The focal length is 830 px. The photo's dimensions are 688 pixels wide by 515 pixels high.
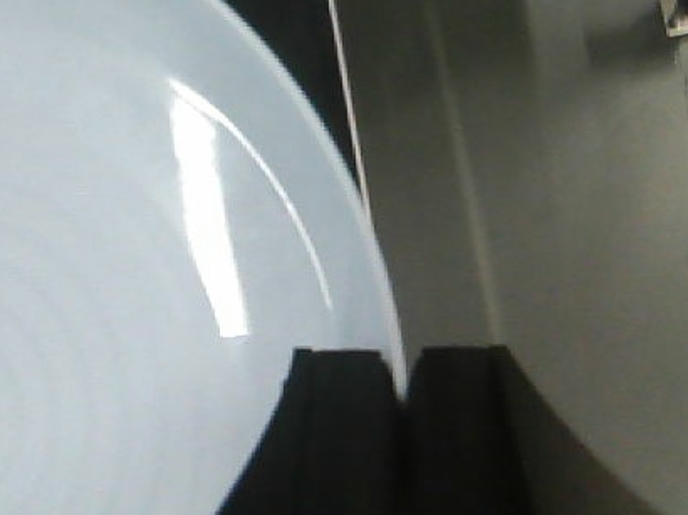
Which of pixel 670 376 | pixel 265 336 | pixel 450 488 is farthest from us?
pixel 670 376

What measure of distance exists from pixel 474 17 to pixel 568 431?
99.3 cm

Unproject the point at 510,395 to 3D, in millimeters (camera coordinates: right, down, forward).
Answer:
(21, 17, 104)

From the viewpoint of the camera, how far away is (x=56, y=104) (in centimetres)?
17.1

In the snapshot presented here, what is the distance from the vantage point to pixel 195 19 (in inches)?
6.28

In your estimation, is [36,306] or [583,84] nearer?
[36,306]

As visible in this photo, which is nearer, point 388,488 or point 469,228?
point 388,488

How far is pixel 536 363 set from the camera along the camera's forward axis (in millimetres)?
1006

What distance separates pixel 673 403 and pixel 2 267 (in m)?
0.94

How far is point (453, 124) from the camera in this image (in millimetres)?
1022

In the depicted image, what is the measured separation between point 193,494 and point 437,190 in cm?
87.4

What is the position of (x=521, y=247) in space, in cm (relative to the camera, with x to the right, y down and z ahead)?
(21.6, -1.2, 100.7)

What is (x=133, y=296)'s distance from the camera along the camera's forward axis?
0.558 ft

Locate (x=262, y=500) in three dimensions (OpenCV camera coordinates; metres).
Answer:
(-0.008, 0.025, 0.089)

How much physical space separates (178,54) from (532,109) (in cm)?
90.4

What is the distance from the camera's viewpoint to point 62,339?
17.3cm

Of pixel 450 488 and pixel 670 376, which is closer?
pixel 450 488

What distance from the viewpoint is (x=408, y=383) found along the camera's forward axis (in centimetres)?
10.8

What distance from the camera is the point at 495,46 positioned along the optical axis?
40.26 inches

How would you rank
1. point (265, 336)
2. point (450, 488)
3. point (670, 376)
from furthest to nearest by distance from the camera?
point (670, 376) → point (265, 336) → point (450, 488)

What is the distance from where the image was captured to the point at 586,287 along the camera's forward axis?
1.00 meters

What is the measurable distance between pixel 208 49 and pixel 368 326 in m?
0.06

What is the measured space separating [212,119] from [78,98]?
28mm
